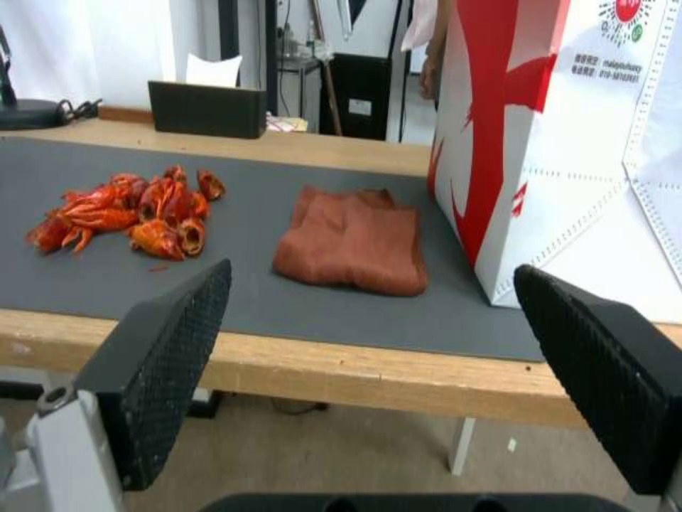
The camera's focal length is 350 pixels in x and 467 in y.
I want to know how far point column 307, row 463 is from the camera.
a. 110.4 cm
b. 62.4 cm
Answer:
a
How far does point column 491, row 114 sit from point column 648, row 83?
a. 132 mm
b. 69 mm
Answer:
a
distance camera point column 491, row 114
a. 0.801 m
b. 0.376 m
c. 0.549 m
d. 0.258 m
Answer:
b
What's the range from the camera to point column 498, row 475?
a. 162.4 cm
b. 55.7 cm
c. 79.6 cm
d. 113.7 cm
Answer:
d
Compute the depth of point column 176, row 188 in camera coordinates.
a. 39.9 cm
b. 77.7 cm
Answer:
a
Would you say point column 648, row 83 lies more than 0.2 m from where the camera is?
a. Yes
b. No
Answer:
a
